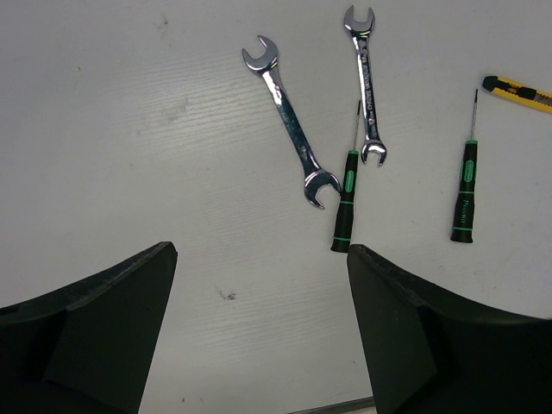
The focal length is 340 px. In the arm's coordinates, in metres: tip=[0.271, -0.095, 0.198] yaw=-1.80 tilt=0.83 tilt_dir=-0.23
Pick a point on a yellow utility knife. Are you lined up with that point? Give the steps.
Yellow utility knife: pixel (514, 90)
Where the gripper would land if it went straight down: (266, 220)
Error right in the image ≈ 0.230 m
Error up in the image ≈ 0.123 m
Image right, in the arm's axes = (cos(yaw), sin(yaw)) = (cos(-1.80), sin(-1.80)) = (-0.227, -0.974)
Image up, in the arm's axes = (-sin(yaw), cos(yaw)) = (0.974, -0.227)
Move = error right * image right + error up * image up = 0.230 * (-0.227, -0.974) + 0.123 * (0.974, -0.227) = (0.068, -0.252) m
New position = tip + move = (0.271, -0.095) + (0.068, -0.252) = (0.339, -0.347) m
Length of the move = sqrt(0.068^2 + (-0.252)^2) = 0.261 m
Lined up (within 0.02 m)? 0.261 >= 0.02, so no
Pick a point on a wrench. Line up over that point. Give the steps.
Wrench: pixel (265, 66)
Where the gripper would land if it went straight down: (266, 220)
Error right in the image ≈ -0.002 m
Error up in the image ≈ 0.145 m
Image right, in the arm's axes = (cos(yaw), sin(yaw)) = (cos(-1.80), sin(-1.80)) = (-0.227, -0.974)
Image up, in the arm's axes = (-sin(yaw), cos(yaw)) = (0.974, -0.227)
Move = error right * image right + error up * image up = -0.002 * (-0.227, -0.974) + 0.145 * (0.974, -0.227) = (0.142, -0.031) m
New position = tip + move = (0.271, -0.095) + (0.142, -0.031) = (0.413, -0.126) m
Length of the move = sqrt(0.142^2 + (-0.031)^2) = 0.145 m
Lined up already (within 0.02 m)? 0.145 >= 0.02, so no
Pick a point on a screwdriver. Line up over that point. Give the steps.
Screwdriver: pixel (346, 211)
Where the gripper would land if it went straight down: (266, 220)
Error right in the image ≈ 0.075 m
Error up in the image ≈ 0.009 m
Image right, in the arm's axes = (cos(yaw), sin(yaw)) = (cos(-1.80), sin(-1.80)) = (-0.227, -0.974)
Image up, in the arm's axes = (-sin(yaw), cos(yaw)) = (0.974, -0.227)
Move = error right * image right + error up * image up = 0.075 * (-0.227, -0.974) + 0.009 * (0.974, -0.227) = (-0.008, -0.075) m
New position = tip + move = (0.271, -0.095) + (-0.008, -0.075) = (0.263, -0.170) m
Length of the move = sqrt((-0.008)^2 + (-0.075)^2) = 0.075 m
Lined up already (within 0.02 m)? 0.075 >= 0.02, so no
